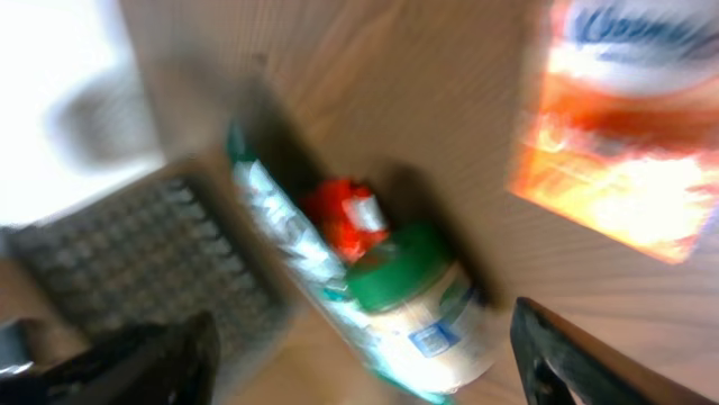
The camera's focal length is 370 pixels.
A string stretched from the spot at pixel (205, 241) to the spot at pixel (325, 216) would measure fifteen inches.
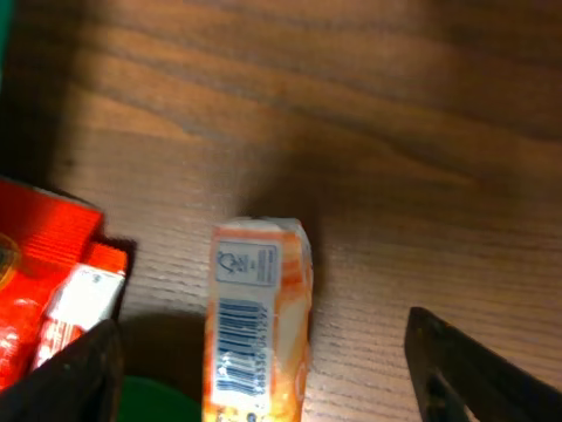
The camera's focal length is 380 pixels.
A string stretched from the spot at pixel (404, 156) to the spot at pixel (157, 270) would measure four inches.
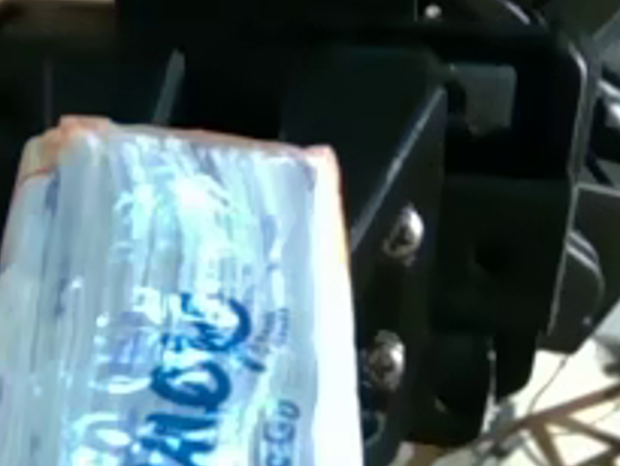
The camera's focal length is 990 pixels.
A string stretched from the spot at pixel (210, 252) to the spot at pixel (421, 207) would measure three inches.
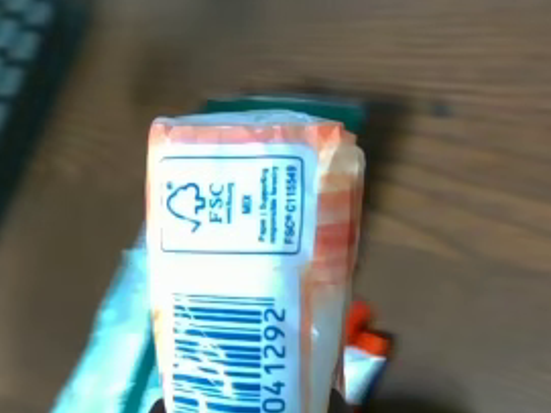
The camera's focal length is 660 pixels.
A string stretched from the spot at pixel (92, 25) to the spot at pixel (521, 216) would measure nineteen inches.
